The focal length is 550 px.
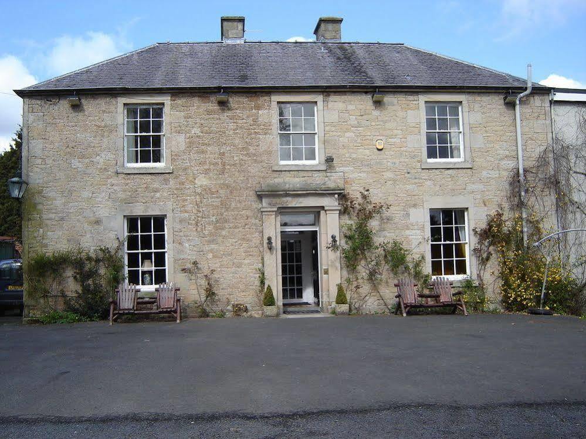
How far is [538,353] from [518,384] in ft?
6.41

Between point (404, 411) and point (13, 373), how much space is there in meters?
5.07

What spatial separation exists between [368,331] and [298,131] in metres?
5.39

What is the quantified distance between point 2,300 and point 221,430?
1243 centimetres

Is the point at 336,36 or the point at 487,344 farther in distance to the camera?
the point at 336,36

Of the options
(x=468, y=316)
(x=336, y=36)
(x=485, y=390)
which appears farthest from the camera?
(x=336, y=36)

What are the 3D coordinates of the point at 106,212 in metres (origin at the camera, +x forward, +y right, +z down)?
(12.75, -4.35, -0.16)

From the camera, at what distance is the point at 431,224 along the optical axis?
13422 millimetres

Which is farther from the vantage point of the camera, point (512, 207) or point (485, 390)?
point (512, 207)

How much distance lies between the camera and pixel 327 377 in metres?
6.60

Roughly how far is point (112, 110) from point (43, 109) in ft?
5.29

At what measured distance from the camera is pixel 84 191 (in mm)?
12742

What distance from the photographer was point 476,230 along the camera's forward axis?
13.3 metres

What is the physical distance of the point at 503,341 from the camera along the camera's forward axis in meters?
8.93

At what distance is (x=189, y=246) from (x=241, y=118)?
330 cm

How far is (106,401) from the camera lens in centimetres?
577

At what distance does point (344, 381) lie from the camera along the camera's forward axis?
6391 millimetres

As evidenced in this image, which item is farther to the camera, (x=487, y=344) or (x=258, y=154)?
(x=258, y=154)

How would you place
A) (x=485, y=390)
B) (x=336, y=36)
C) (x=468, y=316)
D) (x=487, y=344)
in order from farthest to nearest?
1. (x=336, y=36)
2. (x=468, y=316)
3. (x=487, y=344)
4. (x=485, y=390)

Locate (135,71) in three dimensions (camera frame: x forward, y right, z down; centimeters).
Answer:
(1367, -394, -369)

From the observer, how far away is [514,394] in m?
5.84

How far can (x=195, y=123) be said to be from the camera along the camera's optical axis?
13.0 metres

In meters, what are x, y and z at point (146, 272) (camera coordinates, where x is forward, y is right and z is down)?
(12.89, -3.46, 1.26)
